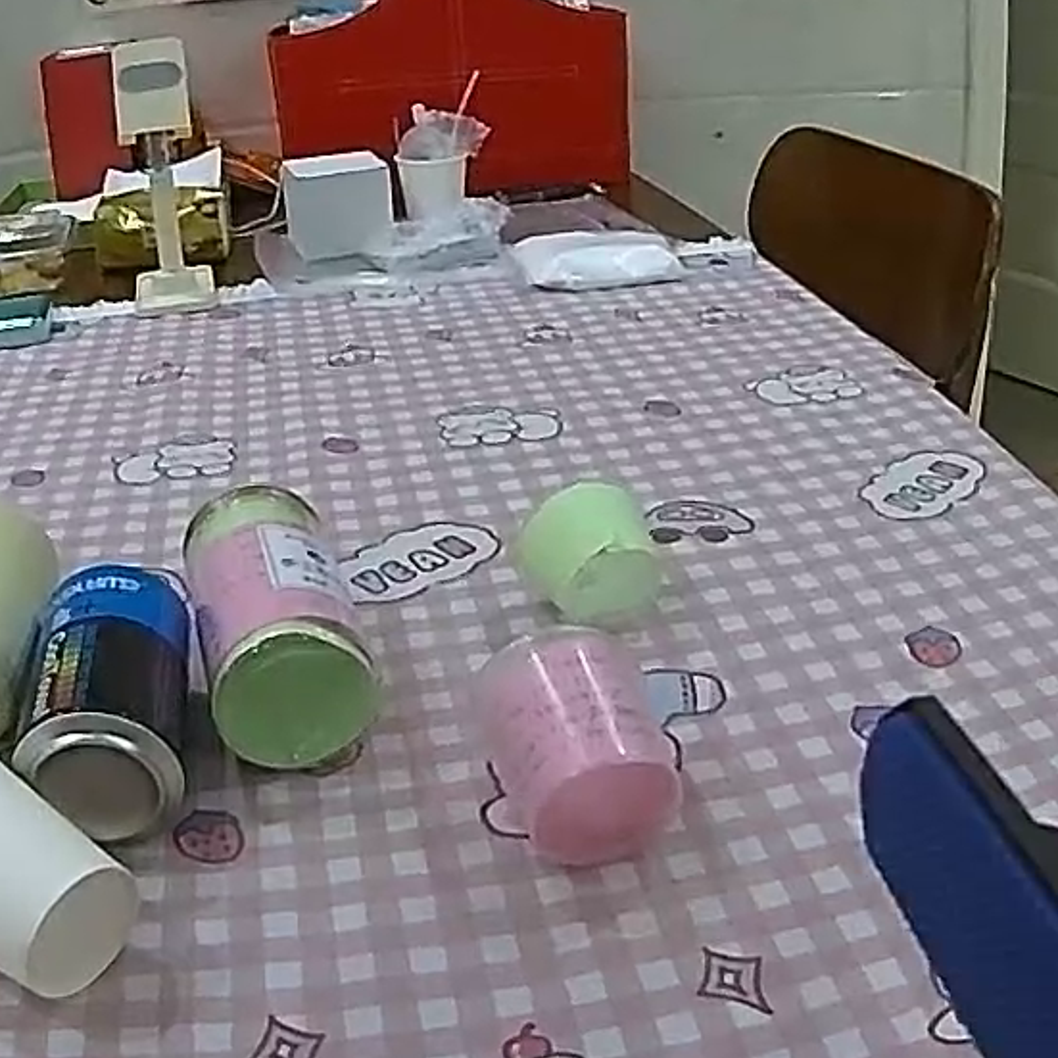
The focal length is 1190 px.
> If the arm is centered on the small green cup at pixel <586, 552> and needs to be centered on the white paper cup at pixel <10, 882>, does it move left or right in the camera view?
left
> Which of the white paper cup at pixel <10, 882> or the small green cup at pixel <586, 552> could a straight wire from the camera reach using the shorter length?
the white paper cup
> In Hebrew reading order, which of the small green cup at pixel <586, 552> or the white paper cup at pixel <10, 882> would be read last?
the white paper cup
